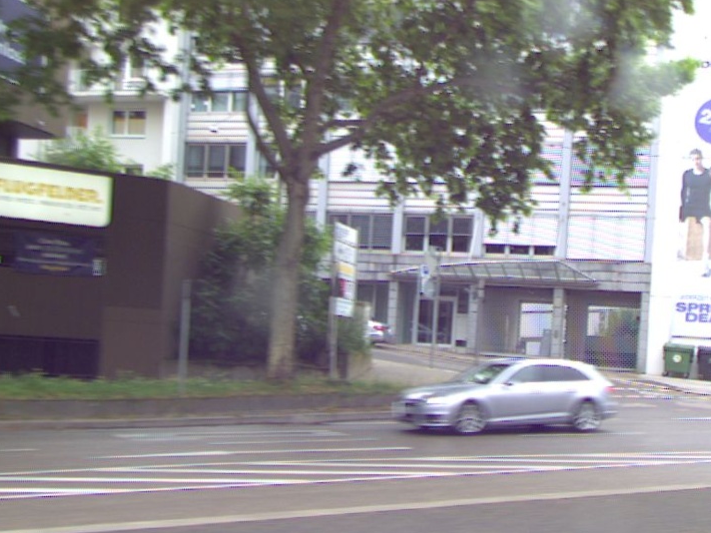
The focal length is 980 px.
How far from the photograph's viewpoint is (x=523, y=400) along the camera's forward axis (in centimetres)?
1899

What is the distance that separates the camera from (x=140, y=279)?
2649 cm

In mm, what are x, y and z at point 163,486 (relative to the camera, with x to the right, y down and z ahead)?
(-1890, 2090, 9698)

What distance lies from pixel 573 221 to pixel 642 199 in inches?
125

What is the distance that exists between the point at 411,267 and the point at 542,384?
2738 centimetres

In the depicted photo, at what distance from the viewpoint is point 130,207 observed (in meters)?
26.5

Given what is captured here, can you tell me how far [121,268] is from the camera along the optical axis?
26267mm

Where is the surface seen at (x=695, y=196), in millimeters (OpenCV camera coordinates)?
(14981, -2969, 42777)

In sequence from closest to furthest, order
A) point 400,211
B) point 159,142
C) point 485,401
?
point 485,401
point 400,211
point 159,142

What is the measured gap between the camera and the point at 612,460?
41.6ft

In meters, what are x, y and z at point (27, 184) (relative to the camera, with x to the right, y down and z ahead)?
(-8.09, -1.90, 25.27)

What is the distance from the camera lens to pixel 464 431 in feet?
57.6

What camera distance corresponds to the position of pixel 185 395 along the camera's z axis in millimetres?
19979

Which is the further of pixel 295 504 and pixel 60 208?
pixel 60 208

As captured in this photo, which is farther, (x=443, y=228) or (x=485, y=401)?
(x=443, y=228)

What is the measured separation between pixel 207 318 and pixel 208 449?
45.9ft

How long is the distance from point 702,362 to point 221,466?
111 ft

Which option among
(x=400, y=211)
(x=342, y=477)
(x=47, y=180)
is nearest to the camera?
(x=342, y=477)

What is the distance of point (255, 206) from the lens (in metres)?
29.6

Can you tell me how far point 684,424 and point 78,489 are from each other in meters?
14.3

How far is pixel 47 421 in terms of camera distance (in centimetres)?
1809

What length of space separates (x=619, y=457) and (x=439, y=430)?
15.8ft

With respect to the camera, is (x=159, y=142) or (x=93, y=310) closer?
(x=93, y=310)
